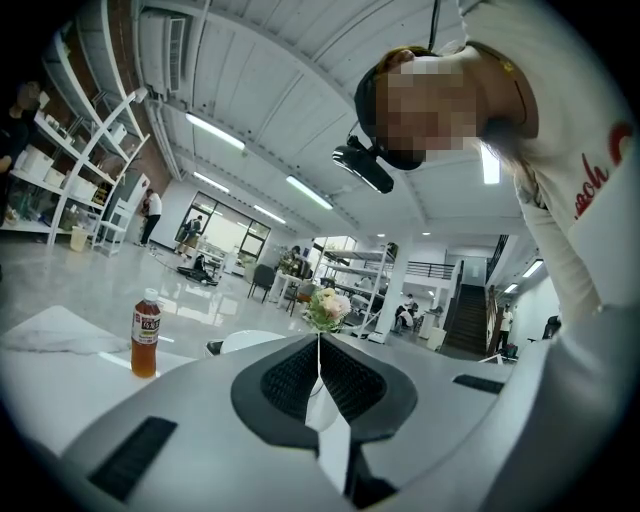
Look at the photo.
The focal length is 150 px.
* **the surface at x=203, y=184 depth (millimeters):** 4108
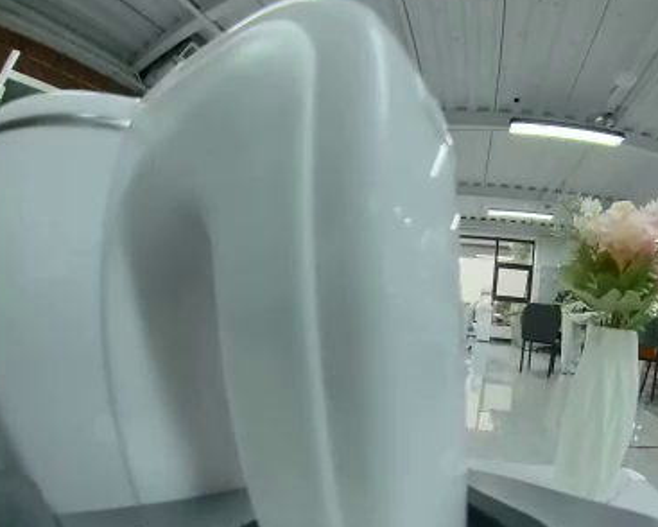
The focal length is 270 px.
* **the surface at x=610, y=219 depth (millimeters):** 164
